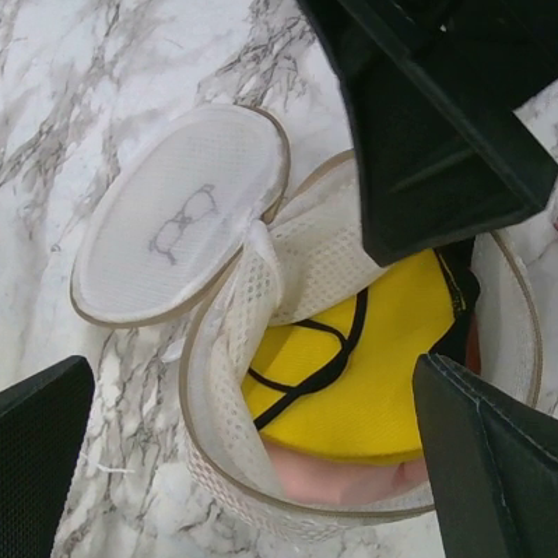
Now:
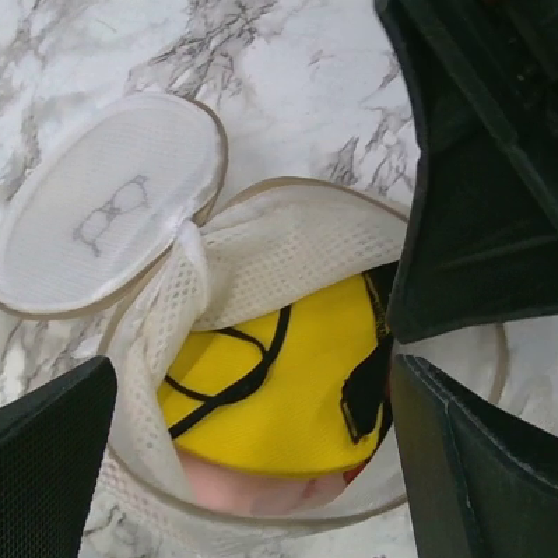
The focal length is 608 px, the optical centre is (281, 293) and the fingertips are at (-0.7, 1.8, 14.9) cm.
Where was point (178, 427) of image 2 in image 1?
[262, 418]
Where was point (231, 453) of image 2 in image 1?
[317, 441]
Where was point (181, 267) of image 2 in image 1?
[252, 263]
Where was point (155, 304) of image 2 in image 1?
[233, 301]
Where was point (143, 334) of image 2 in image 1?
[224, 332]
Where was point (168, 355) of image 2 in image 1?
[249, 349]
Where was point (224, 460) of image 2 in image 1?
[311, 449]
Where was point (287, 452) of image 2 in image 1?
[375, 438]
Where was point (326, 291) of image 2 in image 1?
[399, 272]
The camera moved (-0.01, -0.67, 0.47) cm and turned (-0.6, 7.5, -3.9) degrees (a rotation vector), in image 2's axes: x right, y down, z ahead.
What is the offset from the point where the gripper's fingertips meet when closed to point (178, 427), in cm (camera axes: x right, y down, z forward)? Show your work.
In image 1: (262, 418)
Lens distortion: small
With the camera's turn undone = (262, 418) rotated by (0.6, -7.5, 3.9) degrees = (173, 409)
Disparity in y = 409 − 427 = -18 px
Pixels from centre = 409 − 293 = 116 px
Depth = (focal length × move down − pixels from centre × move ahead) ÷ disparity = (608 × (-0.67) − 116 × 0.47) ÷ (-18) = (-407.36 − 54.52) ÷ (-18) = -461.88 ÷ (-18) = 25.7 cm
Right of the camera = (x − centre x) × depth ÷ focal length = (178 − 281) × 25.7 ÷ 608 = -4.4 cm
Down from the camera = (y − centre y) × depth ÷ focal length = (427 − 293) × 25.7 ÷ 608 = 5.7 cm
Offset = (right, down, depth) − fingertips = (-4.4, 5.7, 25.7) − (-0.7, 1.8, 14.9) = (-3.7, 3.9, 10.8) cm
Between the fingers? no
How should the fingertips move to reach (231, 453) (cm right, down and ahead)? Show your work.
In image 1: (317, 441)
Lens distortion: small
With the camera's turn undone = (317, 441) rotated by (0.6, -7.5, 3.9) degrees = (227, 434)
Disparity in y = 434 − 453 = -19 px
Pixels from centre = 434 − 293 = 141 px
Depth = (focal length × move down − pixels from centre × move ahead) ÷ disparity = (608 × (-0.67) − 141 × 0.47) ÷ (-19) = (-407.36 − 66.27) ÷ (-19) = -473.63 ÷ (-19) = 24.9 cm
Right of the camera = (x − centre x) × depth ÷ focal length = (231 − 281) × 24.9 ÷ 608 = -2.0 cm
Down from the camera = (y − centre y) × depth ÷ focal length = (453 − 293) × 24.9 ÷ 608 = 6.6 cm
Offset = (right, down, depth) − fingertips = (-2.0, 6.6, 24.9) − (-0.7, 1.8, 14.9) = (-1.3, 4.8, 10.0) cm
Between the fingers? no
